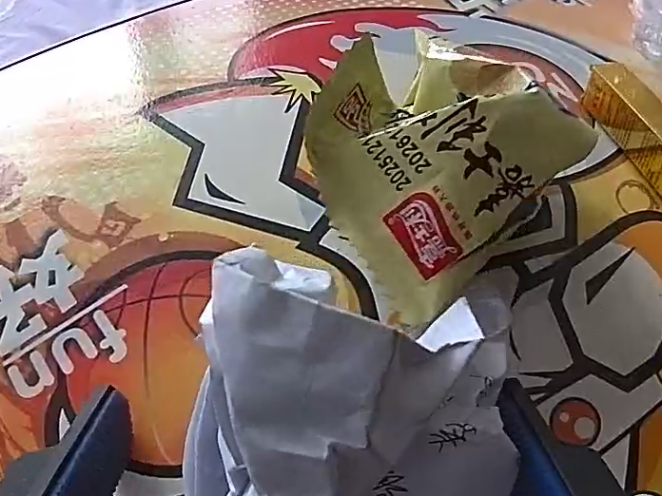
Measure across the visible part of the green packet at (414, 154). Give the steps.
Real size ~ 4.8 cm
Edge pixels: (330, 78), (500, 232)
Apparent size = sqrt((500 - 330)**2 + (232 - 78)**2) = 229 px
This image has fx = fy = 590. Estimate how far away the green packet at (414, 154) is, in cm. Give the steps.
Distance = focal length * real size / apparent size = 590 * 4.8 / 229 = 12.4 cm
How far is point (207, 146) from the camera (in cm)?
17.2
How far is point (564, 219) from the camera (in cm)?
15.4
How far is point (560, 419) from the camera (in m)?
0.120
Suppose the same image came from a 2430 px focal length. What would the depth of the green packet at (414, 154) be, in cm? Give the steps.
Distance = focal length * real size / apparent size = 2430 * 4.8 / 229 = 50.9 cm
